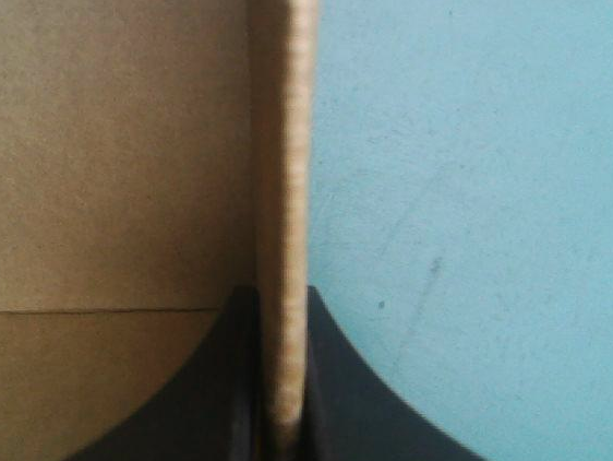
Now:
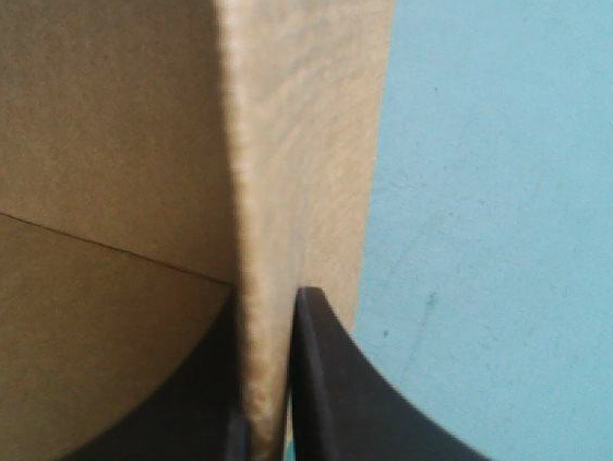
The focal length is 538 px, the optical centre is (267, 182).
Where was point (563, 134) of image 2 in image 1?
[600, 68]
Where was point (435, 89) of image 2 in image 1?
[450, 12]
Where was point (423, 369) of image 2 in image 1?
[424, 344]
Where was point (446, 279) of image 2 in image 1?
[454, 241]
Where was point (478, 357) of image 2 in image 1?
[487, 329]
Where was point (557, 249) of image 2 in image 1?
[585, 205]
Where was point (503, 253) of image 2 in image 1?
[521, 211]
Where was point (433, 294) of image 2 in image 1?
[438, 259]
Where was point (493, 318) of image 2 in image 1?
[506, 285]
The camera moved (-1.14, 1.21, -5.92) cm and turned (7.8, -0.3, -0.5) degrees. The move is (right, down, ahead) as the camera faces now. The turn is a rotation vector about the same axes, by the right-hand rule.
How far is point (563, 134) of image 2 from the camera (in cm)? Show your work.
Same point in image 1: (600, 68)
Lens distortion: small
Corrected for the turn = (600, 68) rotated by (-7.8, 0.3, 0.5) degrees = (598, 145)
Disparity in x = 598 − 563 = 35 px
Pixels from centre = 598 − 267 = 331 px
Depth = (focal length × move right − pixels from centre × move ahead) / disparity = (538 × (-1.14) − 331 × (-5.92)) / 35 = (-613.32 − (-1959.52)) / 35 = 1346.2 / 35 = 38.5 cm
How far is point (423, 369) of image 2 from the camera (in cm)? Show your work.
Same point in image 1: (424, 344)
Lens distortion: small
Corrected for the turn = (424, 344) rotated by (-7.8, 0.3, 0.5) degrees = (434, 430)
Disparity in y = 430 − 369 = 61 px
Pixels from centre = 430 − 182 = 248 px
Depth = (focal length × move down − pixels from centre × move ahead) / disparity = (538 × 1.21 − 248 × (-5.92)) / 61 = (650.98 − (-1468.16)) / 61 = 2119.14 / 61 = 34.7 cm
